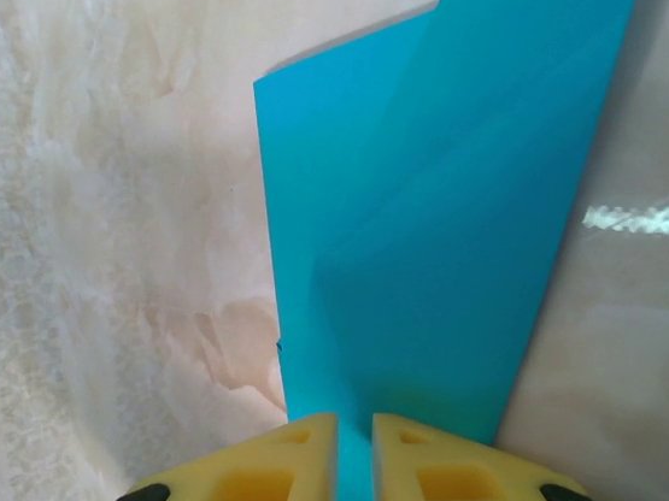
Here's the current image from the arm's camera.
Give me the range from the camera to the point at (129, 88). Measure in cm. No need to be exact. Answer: 16 cm
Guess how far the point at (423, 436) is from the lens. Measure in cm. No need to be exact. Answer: 8 cm
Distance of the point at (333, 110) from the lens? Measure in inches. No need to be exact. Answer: 4 in
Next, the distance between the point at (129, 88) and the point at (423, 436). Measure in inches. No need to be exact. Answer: 6 in
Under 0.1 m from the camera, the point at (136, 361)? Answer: no
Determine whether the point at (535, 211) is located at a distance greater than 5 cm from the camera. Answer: yes
